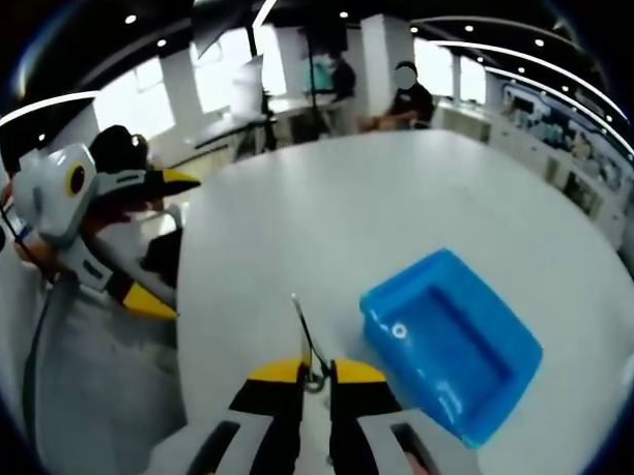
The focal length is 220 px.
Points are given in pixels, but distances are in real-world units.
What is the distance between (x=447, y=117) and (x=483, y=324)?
3.119 m

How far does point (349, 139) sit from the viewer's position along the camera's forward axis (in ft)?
2.400

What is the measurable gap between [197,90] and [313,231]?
4172 mm

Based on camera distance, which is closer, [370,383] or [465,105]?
[370,383]

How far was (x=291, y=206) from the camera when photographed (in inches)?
16.02

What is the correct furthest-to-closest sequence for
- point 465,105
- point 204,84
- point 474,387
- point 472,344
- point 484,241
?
point 465,105, point 204,84, point 484,241, point 472,344, point 474,387

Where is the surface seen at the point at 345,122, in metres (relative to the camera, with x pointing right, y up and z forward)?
(0.299, 1.215, 2.085)

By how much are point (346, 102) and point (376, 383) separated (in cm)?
240.0

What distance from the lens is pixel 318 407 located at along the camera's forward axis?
0.508 feet

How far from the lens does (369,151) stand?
611mm

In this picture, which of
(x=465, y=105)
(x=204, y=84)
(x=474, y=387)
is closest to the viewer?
(x=474, y=387)

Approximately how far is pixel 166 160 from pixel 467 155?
14.843ft

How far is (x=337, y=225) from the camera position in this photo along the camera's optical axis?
1.153ft

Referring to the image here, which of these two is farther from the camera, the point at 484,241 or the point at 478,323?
the point at 484,241

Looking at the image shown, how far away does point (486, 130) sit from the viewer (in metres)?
2.324

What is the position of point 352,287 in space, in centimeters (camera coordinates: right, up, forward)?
(4.3, -5.9, 25.7)

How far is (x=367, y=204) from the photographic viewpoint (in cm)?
39.1

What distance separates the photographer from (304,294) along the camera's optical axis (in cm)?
25.6

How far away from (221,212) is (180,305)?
225 mm

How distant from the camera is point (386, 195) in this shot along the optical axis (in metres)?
0.412

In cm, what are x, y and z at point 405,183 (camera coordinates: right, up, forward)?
(19.2, 11.9, 44.3)

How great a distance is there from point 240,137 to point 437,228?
206.0 cm

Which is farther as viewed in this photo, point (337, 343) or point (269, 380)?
point (337, 343)
